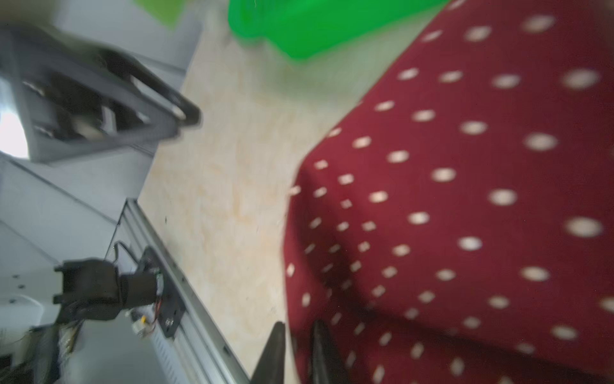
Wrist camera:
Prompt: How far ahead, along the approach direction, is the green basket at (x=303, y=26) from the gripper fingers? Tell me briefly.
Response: 23.7 centimeters ahead.

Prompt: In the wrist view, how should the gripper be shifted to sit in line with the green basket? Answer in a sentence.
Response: I'd say 0.1 centimeters to the left and 14.1 centimeters up.

